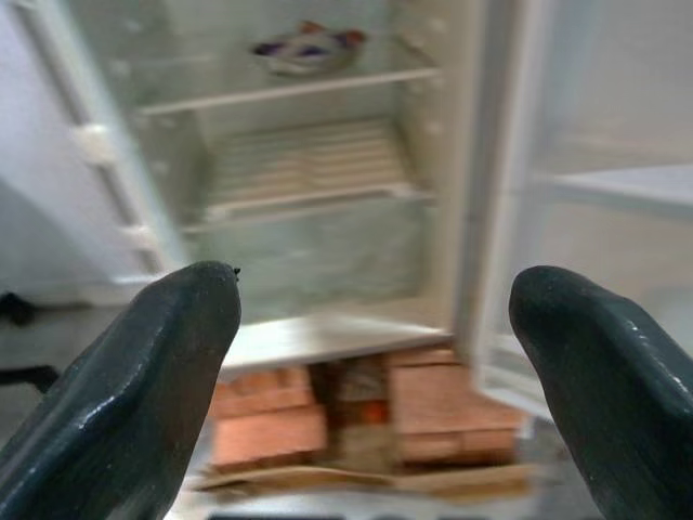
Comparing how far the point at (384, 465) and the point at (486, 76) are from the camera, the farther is the point at (384, 465).
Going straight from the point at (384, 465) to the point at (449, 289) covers 352 mm.
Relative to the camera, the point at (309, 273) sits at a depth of 759 mm.
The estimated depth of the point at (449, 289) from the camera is 707 mm.
